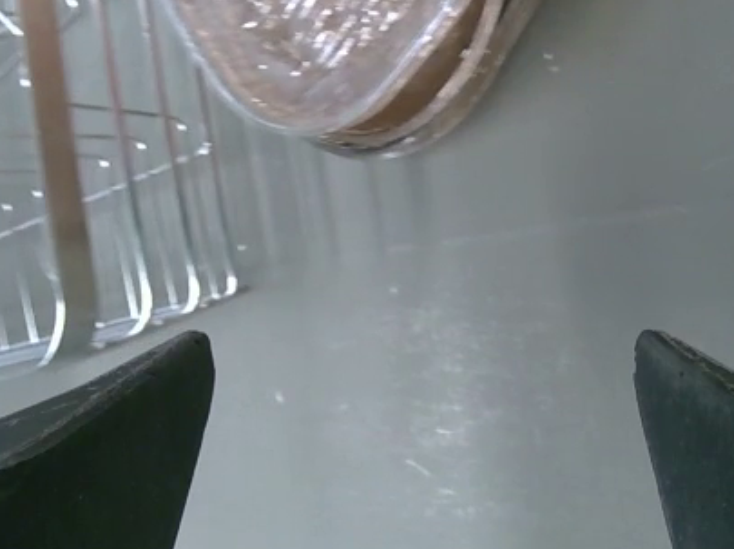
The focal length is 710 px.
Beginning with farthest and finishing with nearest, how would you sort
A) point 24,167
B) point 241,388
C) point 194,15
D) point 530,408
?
point 24,167 → point 241,388 → point 194,15 → point 530,408

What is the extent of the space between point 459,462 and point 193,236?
0.175 meters

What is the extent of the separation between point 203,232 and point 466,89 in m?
0.176

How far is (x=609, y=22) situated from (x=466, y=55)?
0.057m

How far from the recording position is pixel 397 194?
28.9 centimetres

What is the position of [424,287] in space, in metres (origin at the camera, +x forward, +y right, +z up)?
(0.284, 0.024, -0.005)

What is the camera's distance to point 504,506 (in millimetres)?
269

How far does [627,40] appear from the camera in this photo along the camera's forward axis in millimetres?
230

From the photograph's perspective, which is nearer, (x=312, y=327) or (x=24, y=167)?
(x=312, y=327)

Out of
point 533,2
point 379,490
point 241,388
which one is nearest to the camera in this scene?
point 533,2

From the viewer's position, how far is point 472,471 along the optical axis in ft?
0.907

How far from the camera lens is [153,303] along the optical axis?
0.381 m

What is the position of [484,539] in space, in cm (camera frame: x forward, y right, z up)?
(27.5, 4.6, -10.3)

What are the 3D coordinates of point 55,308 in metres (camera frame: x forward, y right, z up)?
(0.435, -0.181, -0.020)

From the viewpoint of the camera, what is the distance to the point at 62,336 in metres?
0.235

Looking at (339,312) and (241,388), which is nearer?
(339,312)

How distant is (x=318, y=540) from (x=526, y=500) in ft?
0.356

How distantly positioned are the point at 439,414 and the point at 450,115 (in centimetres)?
11.9

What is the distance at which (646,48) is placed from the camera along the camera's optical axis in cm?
22.6

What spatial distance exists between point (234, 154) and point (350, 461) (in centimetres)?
15.1

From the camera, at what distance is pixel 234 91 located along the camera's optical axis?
27.6 centimetres

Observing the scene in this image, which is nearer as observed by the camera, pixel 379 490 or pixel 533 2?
pixel 533 2

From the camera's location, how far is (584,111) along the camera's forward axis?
240 mm
